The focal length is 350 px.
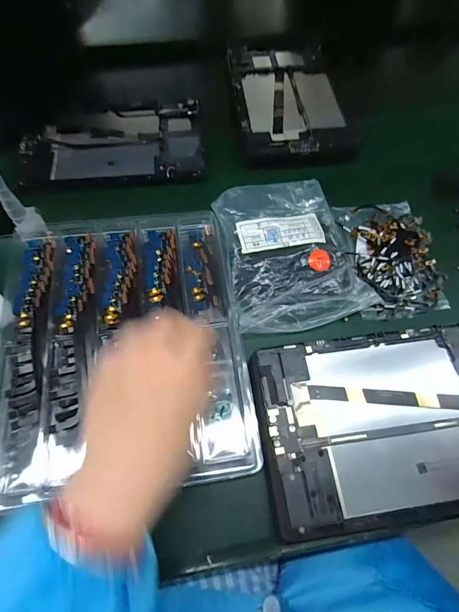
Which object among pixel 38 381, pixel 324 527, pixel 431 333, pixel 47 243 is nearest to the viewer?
pixel 324 527

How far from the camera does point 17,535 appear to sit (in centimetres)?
18.4

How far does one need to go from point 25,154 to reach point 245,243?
0.320 metres

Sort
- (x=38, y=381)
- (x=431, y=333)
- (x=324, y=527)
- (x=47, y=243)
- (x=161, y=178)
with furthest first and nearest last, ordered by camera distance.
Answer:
(x=161, y=178) > (x=47, y=243) > (x=431, y=333) > (x=38, y=381) > (x=324, y=527)

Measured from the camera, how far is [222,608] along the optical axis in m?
0.349

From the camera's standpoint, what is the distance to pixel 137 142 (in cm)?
46.9

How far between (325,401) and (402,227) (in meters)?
0.246

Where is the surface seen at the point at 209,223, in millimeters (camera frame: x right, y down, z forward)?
(-23, -93, 399)

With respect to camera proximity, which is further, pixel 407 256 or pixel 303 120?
pixel 303 120

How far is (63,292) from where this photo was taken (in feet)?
1.127

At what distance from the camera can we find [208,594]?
35.6cm

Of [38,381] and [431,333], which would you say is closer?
[38,381]

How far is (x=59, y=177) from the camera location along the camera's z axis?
17.39 inches

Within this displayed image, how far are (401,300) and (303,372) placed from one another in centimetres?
14.7

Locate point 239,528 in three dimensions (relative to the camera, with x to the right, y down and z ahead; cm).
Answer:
(0.8, 17.6, 27.7)

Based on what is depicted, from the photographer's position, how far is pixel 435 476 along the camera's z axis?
285 mm

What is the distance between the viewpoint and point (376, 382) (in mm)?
804

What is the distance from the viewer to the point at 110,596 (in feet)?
0.559

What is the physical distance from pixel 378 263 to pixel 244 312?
16.3 cm

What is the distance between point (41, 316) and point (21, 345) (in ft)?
0.100

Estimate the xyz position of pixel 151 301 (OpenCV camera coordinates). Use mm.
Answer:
(-77, -4, 346)

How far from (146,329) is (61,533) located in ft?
0.389

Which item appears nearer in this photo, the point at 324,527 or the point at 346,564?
the point at 324,527
